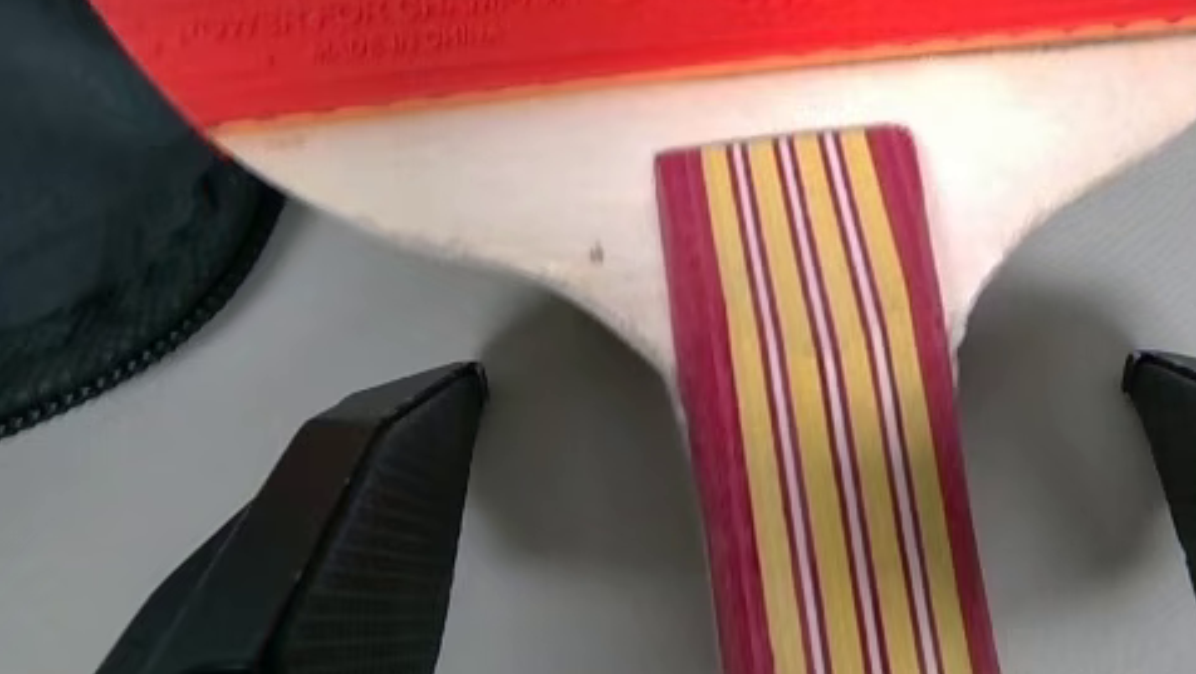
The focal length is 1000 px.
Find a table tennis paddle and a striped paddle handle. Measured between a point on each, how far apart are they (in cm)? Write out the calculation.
Table tennis paddle: at (724, 18), depth ≈ 9.8 cm
Striped paddle handle: at (807, 325), depth ≈ 8.0 cm
Gap across the image ≈ 3.0 cm
Depth gap = 9.8 - 8.0 = 1.8 cm
Straight-line distance = √(gap across the image² + depth gap²) = √(3.0² + 1.8²) = 3.5 cm
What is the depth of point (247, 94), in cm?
9.6
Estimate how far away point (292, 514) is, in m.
0.071
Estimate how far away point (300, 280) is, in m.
0.119
